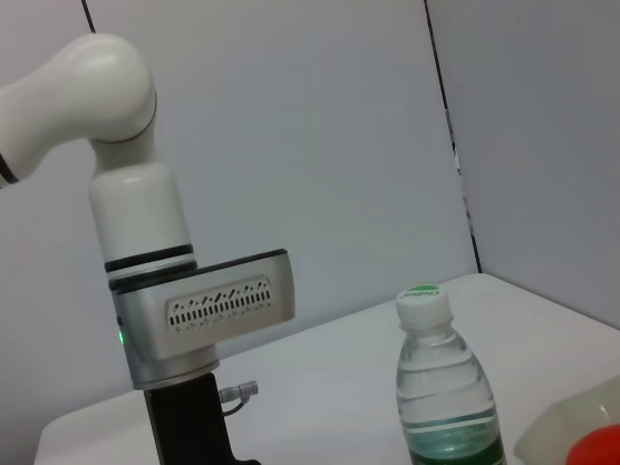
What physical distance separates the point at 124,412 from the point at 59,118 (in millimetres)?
469

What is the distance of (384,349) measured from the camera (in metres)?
0.775

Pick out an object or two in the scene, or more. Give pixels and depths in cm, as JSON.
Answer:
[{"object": "orange", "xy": [618, 462], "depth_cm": 40.8}, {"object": "bottle", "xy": [445, 405], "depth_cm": 41.3}]

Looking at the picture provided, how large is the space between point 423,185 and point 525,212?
0.504 ft

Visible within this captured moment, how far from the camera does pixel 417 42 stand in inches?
33.33

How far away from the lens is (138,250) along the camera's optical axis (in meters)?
0.426

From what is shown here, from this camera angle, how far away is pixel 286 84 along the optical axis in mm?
818

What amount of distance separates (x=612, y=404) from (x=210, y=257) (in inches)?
19.68

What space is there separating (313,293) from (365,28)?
0.342m

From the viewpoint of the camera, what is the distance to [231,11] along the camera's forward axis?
0.784 meters

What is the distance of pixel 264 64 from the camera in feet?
2.644

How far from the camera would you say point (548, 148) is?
2.287 feet

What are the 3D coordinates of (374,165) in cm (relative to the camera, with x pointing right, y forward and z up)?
(8.3, 86.8, 8.6)

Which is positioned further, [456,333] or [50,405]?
[50,405]

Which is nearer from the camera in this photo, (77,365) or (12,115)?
(12,115)

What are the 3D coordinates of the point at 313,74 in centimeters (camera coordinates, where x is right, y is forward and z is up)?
(0.5, 82.3, 19.3)

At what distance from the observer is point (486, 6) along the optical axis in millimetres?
716

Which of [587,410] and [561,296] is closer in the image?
[587,410]
